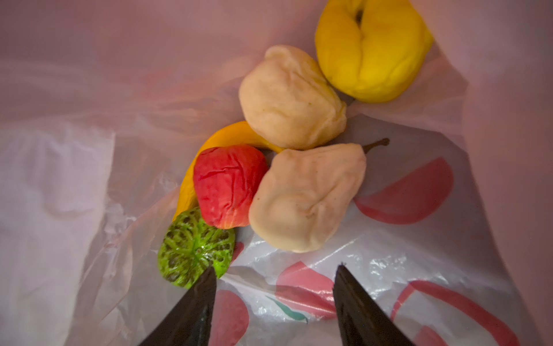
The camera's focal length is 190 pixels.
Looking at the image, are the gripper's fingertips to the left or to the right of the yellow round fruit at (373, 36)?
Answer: left
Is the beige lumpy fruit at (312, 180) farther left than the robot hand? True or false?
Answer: False
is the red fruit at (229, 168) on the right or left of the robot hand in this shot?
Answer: left
